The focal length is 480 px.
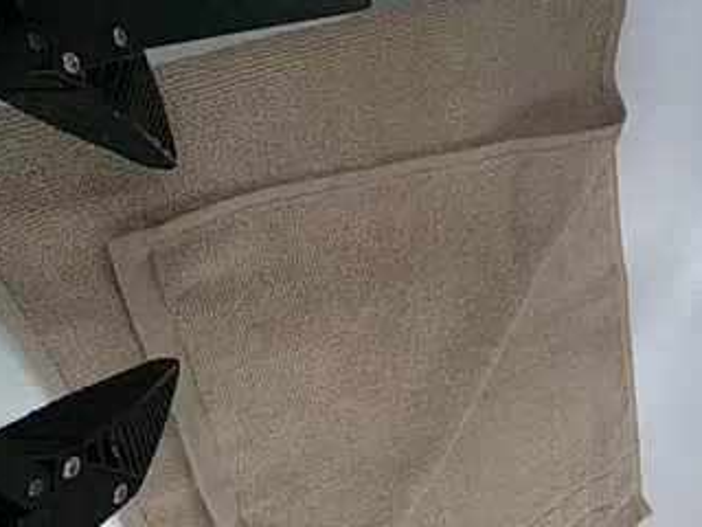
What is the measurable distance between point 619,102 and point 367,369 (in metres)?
0.220

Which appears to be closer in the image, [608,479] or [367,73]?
[367,73]

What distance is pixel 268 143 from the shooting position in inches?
8.25

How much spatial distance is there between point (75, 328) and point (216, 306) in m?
0.056

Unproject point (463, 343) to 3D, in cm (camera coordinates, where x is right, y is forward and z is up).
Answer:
(6.6, 27.8, -4.7)

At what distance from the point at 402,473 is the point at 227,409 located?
0.115m

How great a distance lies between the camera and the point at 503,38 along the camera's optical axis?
9.54 inches

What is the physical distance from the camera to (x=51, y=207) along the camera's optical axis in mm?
181

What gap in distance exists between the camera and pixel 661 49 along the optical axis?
0.290m

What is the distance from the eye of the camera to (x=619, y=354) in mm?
349

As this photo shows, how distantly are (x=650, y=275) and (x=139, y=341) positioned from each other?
35.1 centimetres

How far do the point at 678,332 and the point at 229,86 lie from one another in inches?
15.59

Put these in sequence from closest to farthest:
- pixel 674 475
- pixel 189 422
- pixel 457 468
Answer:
1. pixel 189 422
2. pixel 457 468
3. pixel 674 475

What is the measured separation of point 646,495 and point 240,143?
45.7cm

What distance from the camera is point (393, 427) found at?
0.268m

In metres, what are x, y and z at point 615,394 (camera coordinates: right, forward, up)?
(0.200, 0.357, -0.099)

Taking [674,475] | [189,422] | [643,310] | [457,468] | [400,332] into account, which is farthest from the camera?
[674,475]

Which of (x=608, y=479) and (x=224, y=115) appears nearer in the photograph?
(x=224, y=115)

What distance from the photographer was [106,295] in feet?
0.644

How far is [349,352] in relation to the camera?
247mm

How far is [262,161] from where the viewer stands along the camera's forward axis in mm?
211

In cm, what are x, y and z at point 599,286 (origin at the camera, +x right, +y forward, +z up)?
(17.1, 32.4, -1.6)

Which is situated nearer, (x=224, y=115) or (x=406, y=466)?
(x=224, y=115)
